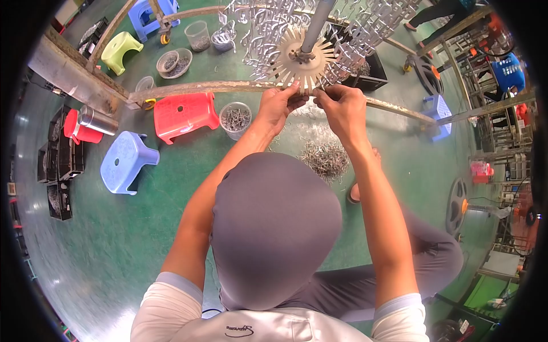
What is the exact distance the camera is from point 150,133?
1.998 feet

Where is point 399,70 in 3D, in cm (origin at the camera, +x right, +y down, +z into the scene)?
(82.5, -66.5, 82.8)

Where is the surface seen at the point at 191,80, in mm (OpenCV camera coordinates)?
(-372, -391, 635)

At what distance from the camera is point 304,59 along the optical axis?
13.65 inches

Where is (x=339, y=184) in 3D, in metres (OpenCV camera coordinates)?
(0.259, 0.063, 0.692)

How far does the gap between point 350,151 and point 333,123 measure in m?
0.058

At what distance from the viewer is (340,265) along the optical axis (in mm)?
689

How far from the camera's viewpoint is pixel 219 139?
2.127ft

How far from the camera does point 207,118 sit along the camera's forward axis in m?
0.561

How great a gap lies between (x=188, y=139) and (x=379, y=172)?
658mm

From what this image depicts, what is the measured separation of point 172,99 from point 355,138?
61.7 centimetres

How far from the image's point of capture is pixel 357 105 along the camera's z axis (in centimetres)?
26.7

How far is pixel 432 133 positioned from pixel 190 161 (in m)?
1.404

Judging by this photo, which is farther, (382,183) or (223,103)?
(223,103)

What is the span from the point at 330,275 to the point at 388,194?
0.285 meters

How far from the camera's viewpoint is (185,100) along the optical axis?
0.537 m

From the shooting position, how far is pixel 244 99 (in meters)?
0.674

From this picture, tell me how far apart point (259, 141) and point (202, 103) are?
35.3cm

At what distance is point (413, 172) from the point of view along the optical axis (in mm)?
787
